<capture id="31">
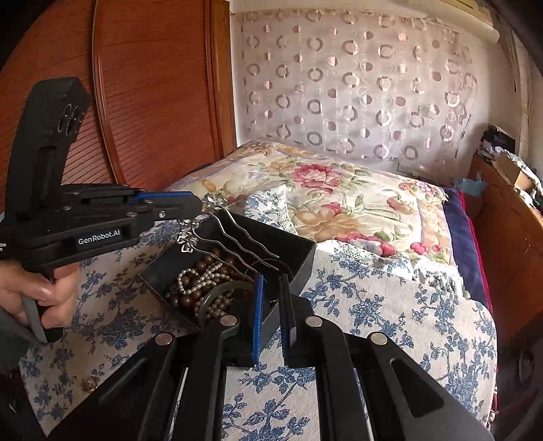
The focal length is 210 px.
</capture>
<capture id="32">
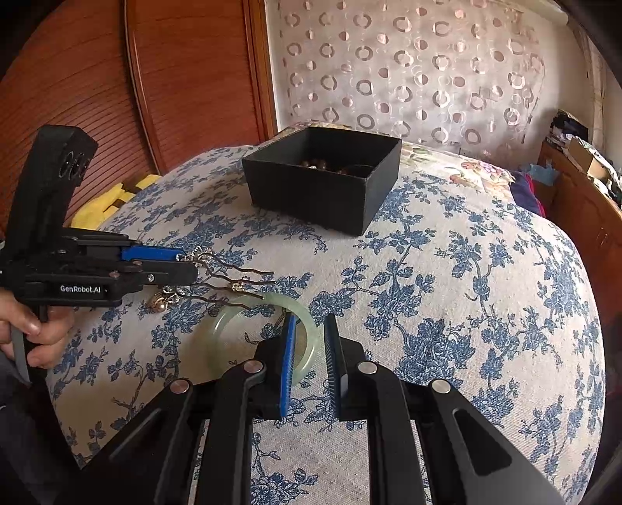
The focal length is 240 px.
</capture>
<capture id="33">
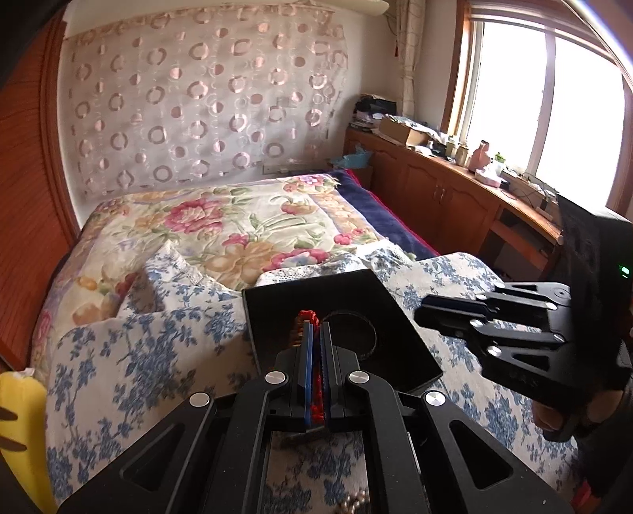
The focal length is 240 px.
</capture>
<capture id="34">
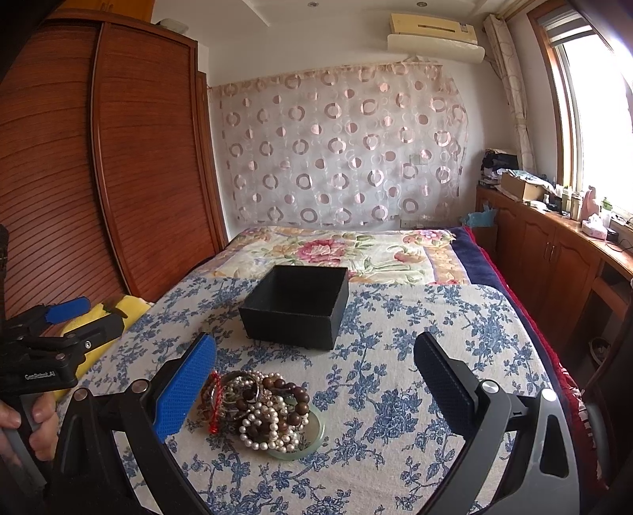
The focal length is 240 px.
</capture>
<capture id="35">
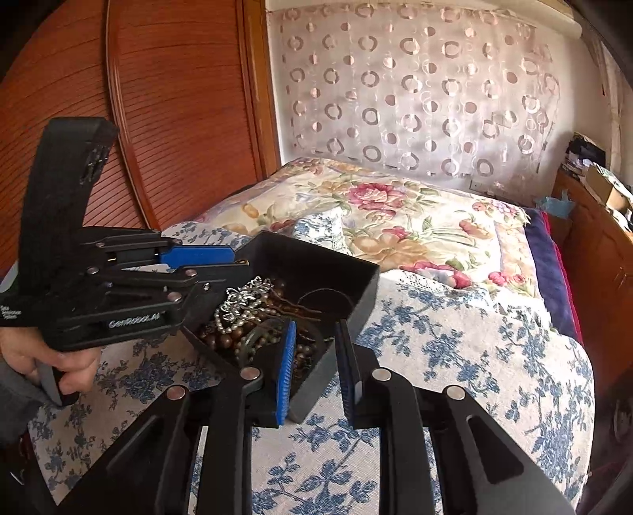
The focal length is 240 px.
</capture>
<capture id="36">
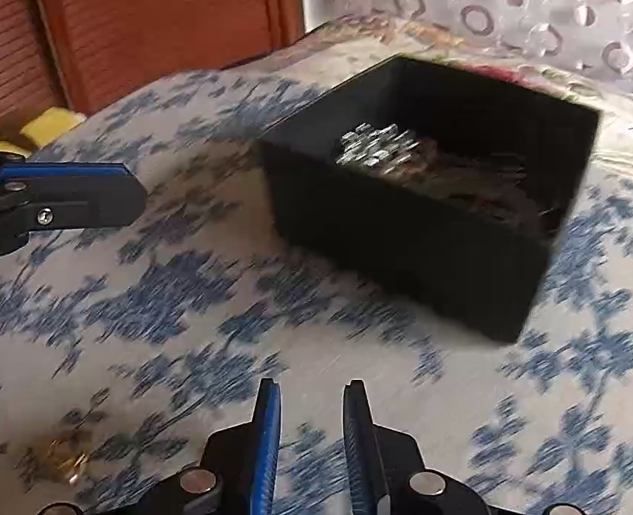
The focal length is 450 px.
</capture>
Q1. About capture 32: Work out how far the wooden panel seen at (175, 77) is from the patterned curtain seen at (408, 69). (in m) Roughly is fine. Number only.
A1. 1.65

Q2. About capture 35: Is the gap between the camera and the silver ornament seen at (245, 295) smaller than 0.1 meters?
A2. no

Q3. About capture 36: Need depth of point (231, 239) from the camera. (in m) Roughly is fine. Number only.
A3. 0.23

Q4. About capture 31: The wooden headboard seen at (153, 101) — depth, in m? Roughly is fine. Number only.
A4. 0.74

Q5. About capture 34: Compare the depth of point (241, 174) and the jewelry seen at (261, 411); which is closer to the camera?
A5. jewelry seen at (261, 411)

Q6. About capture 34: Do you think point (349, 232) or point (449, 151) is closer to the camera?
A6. point (349, 232)

